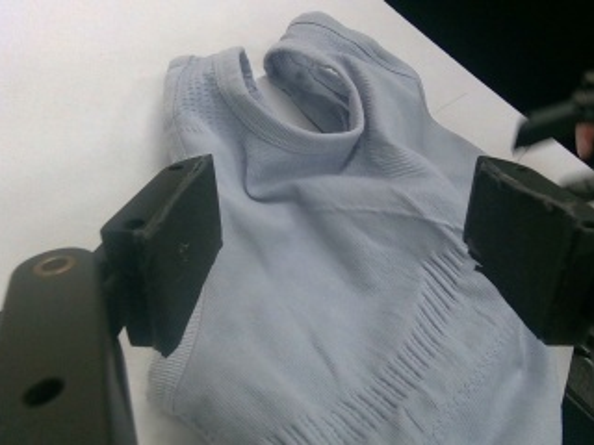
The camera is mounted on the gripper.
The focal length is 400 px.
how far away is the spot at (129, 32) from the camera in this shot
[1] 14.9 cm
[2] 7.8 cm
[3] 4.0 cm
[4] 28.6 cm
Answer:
4
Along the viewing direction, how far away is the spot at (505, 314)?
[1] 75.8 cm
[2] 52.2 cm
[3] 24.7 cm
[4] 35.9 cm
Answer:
3
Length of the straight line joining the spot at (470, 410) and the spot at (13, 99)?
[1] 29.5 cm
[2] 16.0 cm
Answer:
1
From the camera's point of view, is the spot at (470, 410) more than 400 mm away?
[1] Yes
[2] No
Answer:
2
